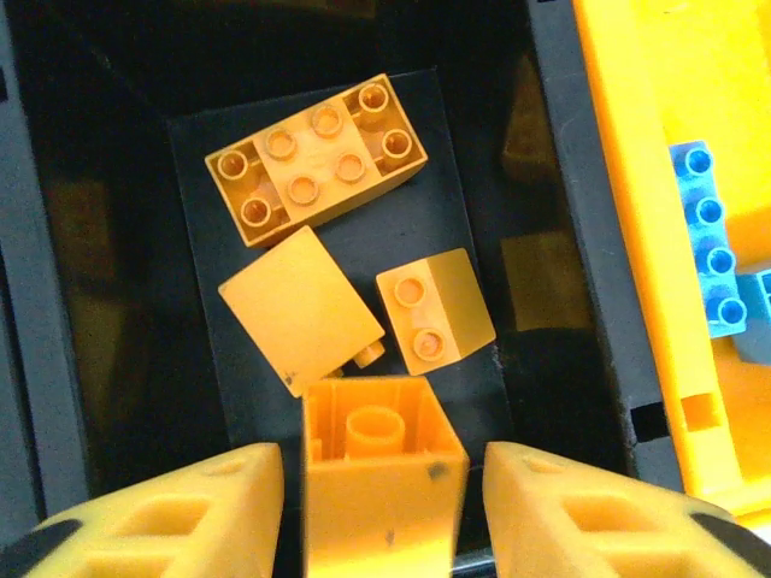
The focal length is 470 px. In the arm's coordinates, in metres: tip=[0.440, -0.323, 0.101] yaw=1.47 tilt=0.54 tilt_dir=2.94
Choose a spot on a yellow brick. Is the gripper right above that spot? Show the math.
Yellow brick: pixel (376, 422)
Where the gripper would land: (382, 469)
Offset right in the picture ≈ -0.001 m
Offset up in the picture ≈ 0.008 m
Picture right, in the arm's axes = (cos(yaw), sin(yaw)) = (cos(1.47), sin(1.47)) = (0.101, 0.995)
Picture up, in the arm's axes = (-sin(yaw), cos(yaw)) = (-0.995, 0.101)
Move = offset right × picture right + offset up × picture up = -0.001 × (0.101, 0.995) + 0.008 × (-0.995, 0.101) = (-0.008, 0.000) m
Target = tip + move = (0.440, -0.323) + (-0.008, 0.000) = (0.432, -0.323) m
Length of the move = √((-0.008)² + 0.000²) = 0.008 m
Lined up (within 0.02 m)? 0.008 < 0.02, so yes
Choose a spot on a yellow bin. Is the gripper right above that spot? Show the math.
Yellow bin: pixel (651, 145)
Where the gripper would land: (382, 469)
Offset right in the picture ≈ 0.053 m
Offset up in the picture ≈ 0.063 m
Picture right, in the arm's axes = (cos(yaw), sin(yaw)) = (cos(1.47), sin(1.47)) = (0.101, 0.995)
Picture up, in the arm's axes = (-sin(yaw), cos(yaw)) = (-0.995, 0.101)
Move = offset right × picture right + offset up × picture up = 0.053 × (0.101, 0.995) + 0.063 × (-0.995, 0.101) = (-0.057, 0.059) m
Target = tip + move = (0.440, -0.323) + (-0.057, 0.059) = (0.383, -0.264) m
Length of the move = √((-0.057)² + 0.059²) = 0.082 m
Lined up (within 0.02 m)? 0.082 ≥ 0.02, so no
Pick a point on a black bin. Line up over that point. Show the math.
Black bin: pixel (560, 181)
Where the gripper would land: (382, 469)
Offset right in the picture ≈ 0.036 m
Offset up in the picture ≈ 0.057 m
Picture right, in the arm's axes = (cos(yaw), sin(yaw)) = (cos(1.47), sin(1.47)) = (0.101, 0.995)
Picture up, in the arm's axes = (-sin(yaw), cos(yaw)) = (-0.995, 0.101)
Move = offset right × picture right + offset up × picture up = 0.036 × (0.101, 0.995) + 0.057 × (-0.995, 0.101) = (-0.053, 0.042) m
Target = tip + move = (0.440, -0.323) + (-0.053, 0.042) = (0.387, -0.281) m
Length of the move = √((-0.053)² + 0.042²) = 0.068 m
Lined up to begin with (within 0.02 m)? 0.068 ≥ 0.02, so no
